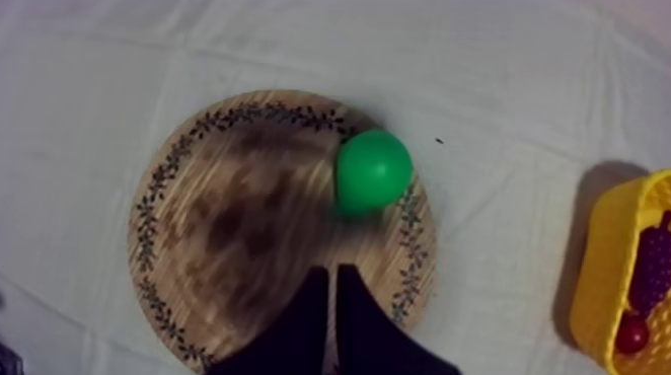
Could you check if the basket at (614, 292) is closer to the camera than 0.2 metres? No
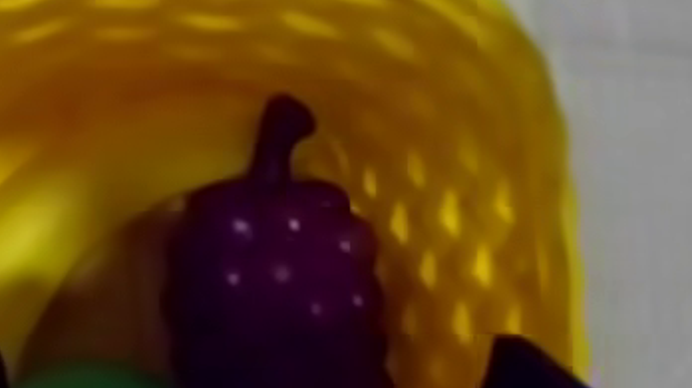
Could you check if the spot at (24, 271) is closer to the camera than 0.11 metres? No
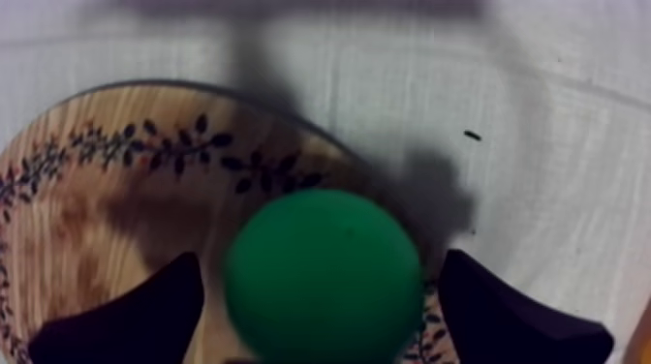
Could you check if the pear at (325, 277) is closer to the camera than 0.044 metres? No
